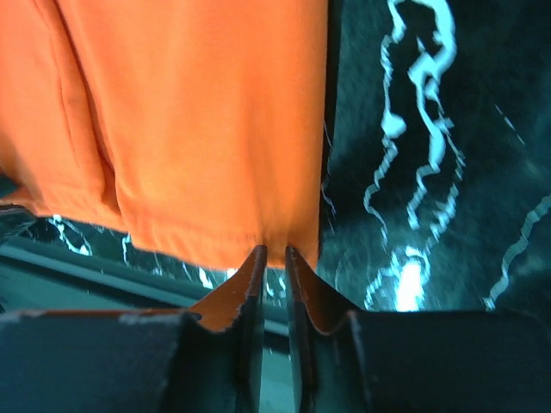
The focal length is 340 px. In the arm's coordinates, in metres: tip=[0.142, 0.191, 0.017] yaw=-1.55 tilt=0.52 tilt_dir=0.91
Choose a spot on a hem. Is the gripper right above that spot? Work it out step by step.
Hem: at (207, 250)
Where the gripper would land: (275, 253)
Error right in the image ≈ -0.033 m
Error up in the image ≈ -0.005 m
Image right, in the arm's axes = (cos(yaw), sin(yaw)) = (cos(-1.55), sin(-1.55)) = (0.021, -1.000)
Image up, in the arm's axes = (-sin(yaw), cos(yaw)) = (1.000, 0.021)
Move = error right * image right + error up * image up = -0.033 * (0.021, -1.000) + (-0.005) * (1.000, 0.021) = (-0.006, 0.033) m
New position = tip + move = (0.142, 0.191) + (-0.006, 0.033) = (0.136, 0.224) m
Length of the move = sqrt((-0.006)^2 + 0.033^2) = 0.034 m
Lined up (within 0.02 m)? 0.034 >= 0.02, so no
